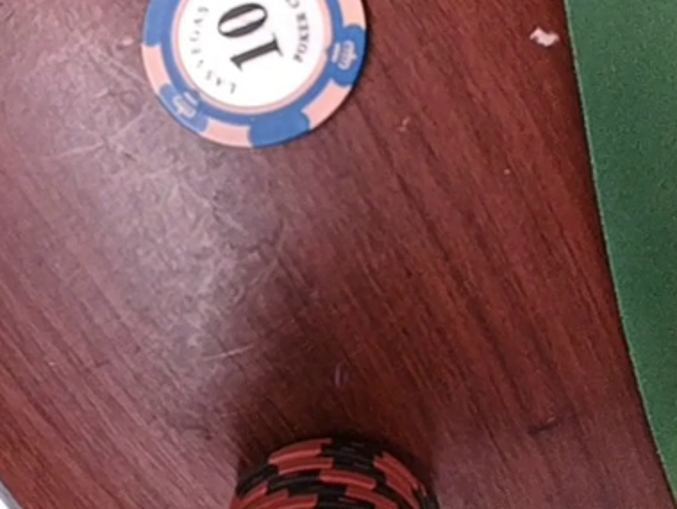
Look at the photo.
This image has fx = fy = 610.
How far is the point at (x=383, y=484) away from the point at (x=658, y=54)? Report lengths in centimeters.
around 9.4 cm
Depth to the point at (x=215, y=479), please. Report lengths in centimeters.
around 12.2 cm
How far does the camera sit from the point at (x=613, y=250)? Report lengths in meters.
around 0.105 m
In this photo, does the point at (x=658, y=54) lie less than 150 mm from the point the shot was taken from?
yes
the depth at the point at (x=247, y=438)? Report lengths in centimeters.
around 11.9 cm
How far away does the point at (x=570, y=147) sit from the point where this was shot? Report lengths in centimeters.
around 10.4 cm
